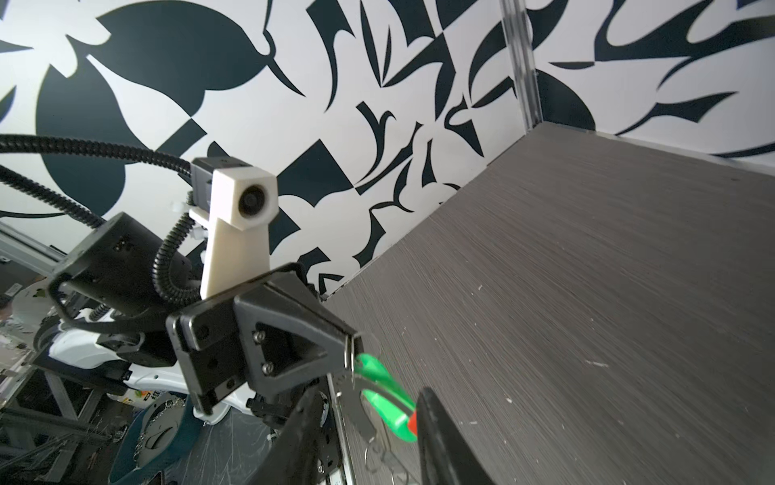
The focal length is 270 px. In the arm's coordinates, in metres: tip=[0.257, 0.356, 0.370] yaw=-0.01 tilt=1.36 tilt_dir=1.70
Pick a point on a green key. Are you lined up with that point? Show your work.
Green key: pixel (384, 413)
Where the gripper would land, going straight down: below the picture
Gap right in the picture ≈ -0.021 m
Gap up in the picture ≈ 0.015 m
Picture right, in the arm's axes = (cos(yaw), sin(yaw)) = (cos(-0.01), sin(-0.01)) = (1.000, -0.010)
Picture up, in the arm's axes = (-sin(yaw), cos(yaw)) = (0.010, 1.000)
Move = gap right × picture right + gap up × picture up = -0.021 × (1.000, -0.010) + 0.015 × (0.010, 1.000) = (-0.021, 0.015) m
New position = tip + move = (0.257, 0.356) + (-0.021, 0.015) = (0.236, 0.371) m
Length of the move = √((-0.021)² + 0.015²) = 0.026 m
Lined up (within 0.02 m)? 0.026 ≥ 0.02, so no
